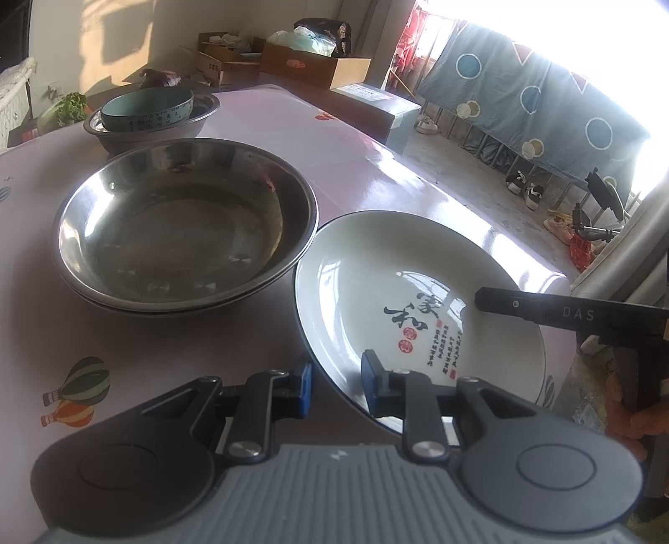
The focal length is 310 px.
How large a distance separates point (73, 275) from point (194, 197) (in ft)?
0.451

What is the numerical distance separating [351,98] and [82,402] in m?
1.057

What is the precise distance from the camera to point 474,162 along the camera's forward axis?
212.8 cm

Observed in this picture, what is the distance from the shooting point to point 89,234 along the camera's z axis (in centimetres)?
17.2

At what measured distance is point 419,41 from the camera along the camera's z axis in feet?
6.885

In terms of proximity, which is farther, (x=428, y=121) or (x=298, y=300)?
(x=428, y=121)

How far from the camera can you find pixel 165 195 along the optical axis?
0.774ft

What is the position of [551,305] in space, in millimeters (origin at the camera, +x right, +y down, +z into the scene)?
(133, 13, 160)

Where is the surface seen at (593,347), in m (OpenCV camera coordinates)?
(1.058, 0.258, 0.948)

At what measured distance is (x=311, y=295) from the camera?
175 millimetres

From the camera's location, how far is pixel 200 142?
247 mm

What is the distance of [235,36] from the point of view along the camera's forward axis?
1.406 m

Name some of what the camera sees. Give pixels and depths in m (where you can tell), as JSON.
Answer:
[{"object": "large steel basin", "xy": [184, 226], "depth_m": 0.222}, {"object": "teal bowl", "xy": [146, 111]}, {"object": "white plate", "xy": [418, 310], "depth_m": 0.204}, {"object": "smaller steel bowl", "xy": [159, 134], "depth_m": 0.250}]

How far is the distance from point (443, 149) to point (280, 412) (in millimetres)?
2415

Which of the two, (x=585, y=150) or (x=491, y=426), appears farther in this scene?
(x=585, y=150)

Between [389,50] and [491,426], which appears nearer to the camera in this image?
[491,426]

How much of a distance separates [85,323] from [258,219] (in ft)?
0.502

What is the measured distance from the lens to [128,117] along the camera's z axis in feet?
0.755
